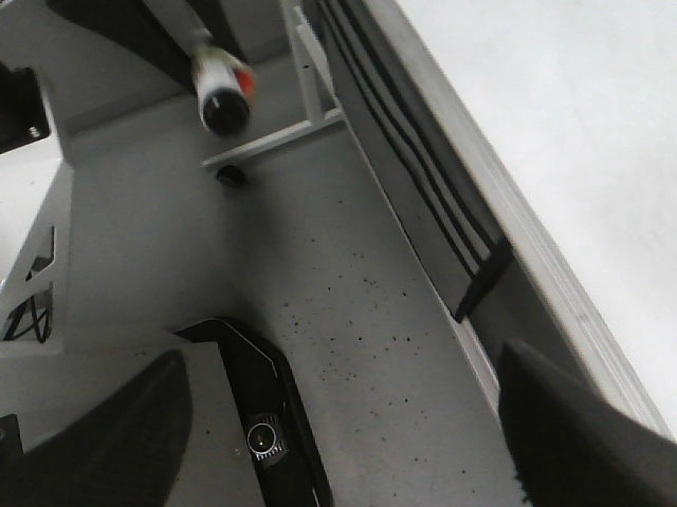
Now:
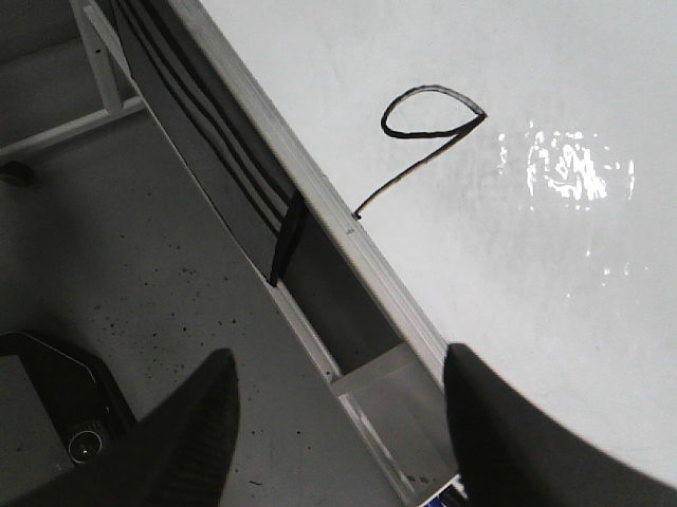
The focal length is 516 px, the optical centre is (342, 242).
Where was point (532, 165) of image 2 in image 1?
out of view
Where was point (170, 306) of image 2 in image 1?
[349, 314]
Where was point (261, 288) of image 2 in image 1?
[440, 311]
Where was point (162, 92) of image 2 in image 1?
[365, 114]
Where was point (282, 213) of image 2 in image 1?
[482, 257]
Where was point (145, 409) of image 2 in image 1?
[317, 410]
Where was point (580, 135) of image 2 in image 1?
out of view
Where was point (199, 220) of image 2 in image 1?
[383, 231]
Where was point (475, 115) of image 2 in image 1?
out of view
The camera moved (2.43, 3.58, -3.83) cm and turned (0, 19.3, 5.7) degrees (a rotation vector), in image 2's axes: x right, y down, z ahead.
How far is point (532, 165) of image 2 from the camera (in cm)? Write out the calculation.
In image 1: out of view, so can't triangulate
Depth ≈ 27.0 cm
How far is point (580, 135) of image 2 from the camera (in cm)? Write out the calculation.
In image 1: out of view, so can't triangulate
Depth ≈ 25.7 cm
